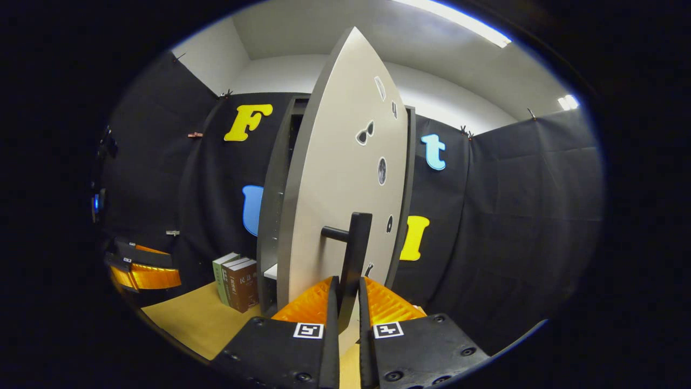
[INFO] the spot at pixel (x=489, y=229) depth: 73.8 cm
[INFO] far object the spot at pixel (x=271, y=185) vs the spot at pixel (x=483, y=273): the spot at pixel (x=483, y=273)
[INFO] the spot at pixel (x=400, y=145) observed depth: 36.8 cm
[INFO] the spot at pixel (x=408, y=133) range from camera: 43.7 cm
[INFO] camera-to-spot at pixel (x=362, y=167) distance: 20.1 cm
